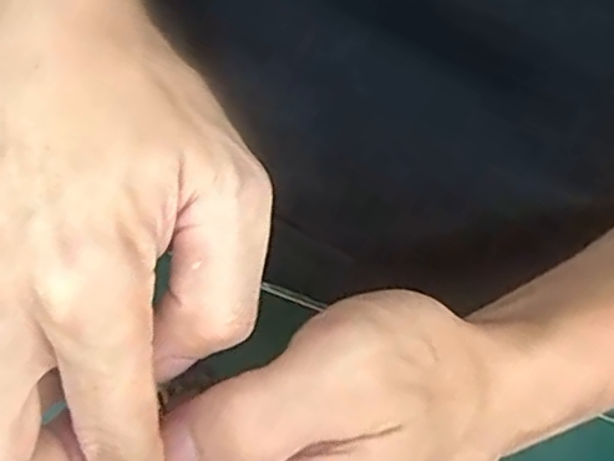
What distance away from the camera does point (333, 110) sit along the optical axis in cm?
34.5

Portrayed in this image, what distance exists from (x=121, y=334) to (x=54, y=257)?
2.3 cm

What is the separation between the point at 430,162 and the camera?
344 mm

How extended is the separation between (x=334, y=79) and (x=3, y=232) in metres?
0.210

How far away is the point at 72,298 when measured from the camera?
0.152 meters

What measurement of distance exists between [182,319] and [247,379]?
0.023m

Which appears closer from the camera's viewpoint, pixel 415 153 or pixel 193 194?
pixel 193 194

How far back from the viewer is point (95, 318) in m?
0.155

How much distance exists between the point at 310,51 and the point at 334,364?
0.188 metres

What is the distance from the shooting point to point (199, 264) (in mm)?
177

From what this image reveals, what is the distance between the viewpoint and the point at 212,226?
0.584ft

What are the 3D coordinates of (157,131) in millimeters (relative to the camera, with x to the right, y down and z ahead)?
(-37, -25, 175)

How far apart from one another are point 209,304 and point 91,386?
3.5 centimetres

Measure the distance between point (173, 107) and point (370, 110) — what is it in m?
0.175

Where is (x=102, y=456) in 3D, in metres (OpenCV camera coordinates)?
(-0.050, 0.055, 0.172)

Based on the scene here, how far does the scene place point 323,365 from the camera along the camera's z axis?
0.186 meters

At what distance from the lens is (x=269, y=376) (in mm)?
186

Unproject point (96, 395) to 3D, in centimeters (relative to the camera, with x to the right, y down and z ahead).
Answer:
(-4.9, 3.8, 16.2)

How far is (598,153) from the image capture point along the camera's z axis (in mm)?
310
